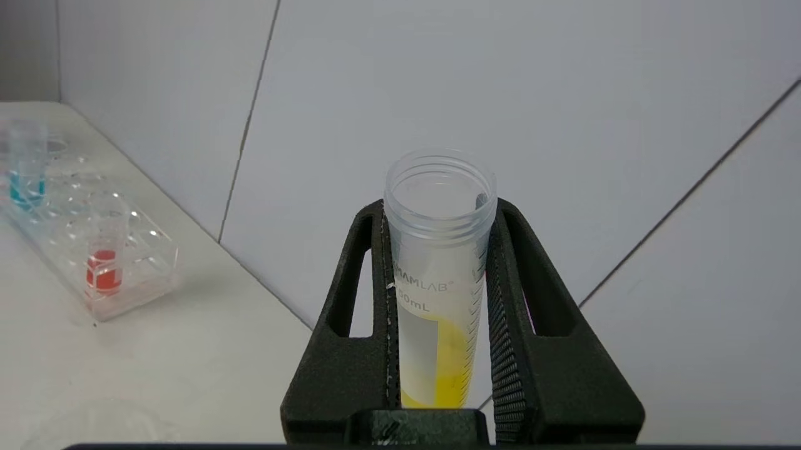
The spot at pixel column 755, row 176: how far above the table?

0.399 metres

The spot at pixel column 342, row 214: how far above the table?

0.168 metres

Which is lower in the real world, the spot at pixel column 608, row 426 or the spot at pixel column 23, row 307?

the spot at pixel column 23, row 307

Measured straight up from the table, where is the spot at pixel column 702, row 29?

0.455 metres

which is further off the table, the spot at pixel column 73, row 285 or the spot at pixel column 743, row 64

the spot at pixel column 743, row 64

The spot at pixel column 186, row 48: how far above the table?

0.220 metres

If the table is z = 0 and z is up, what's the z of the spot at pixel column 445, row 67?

0.355 metres

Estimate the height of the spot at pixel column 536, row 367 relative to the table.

0.344 metres

